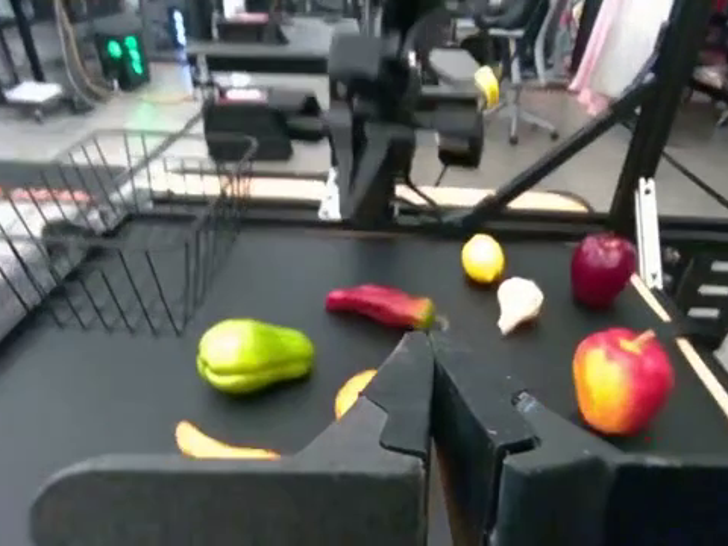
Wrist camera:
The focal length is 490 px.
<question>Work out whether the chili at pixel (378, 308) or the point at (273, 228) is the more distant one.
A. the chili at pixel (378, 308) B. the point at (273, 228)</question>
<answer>B. the point at (273, 228)</answer>
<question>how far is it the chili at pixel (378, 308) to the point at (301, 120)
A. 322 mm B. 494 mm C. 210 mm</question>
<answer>C. 210 mm</answer>
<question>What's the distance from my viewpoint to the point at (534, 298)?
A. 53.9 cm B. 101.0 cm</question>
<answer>A. 53.9 cm</answer>
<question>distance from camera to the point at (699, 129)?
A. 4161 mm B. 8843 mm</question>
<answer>A. 4161 mm</answer>
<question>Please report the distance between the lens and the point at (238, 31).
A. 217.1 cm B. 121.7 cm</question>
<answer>B. 121.7 cm</answer>
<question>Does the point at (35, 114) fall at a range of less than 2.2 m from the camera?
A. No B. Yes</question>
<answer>A. No</answer>
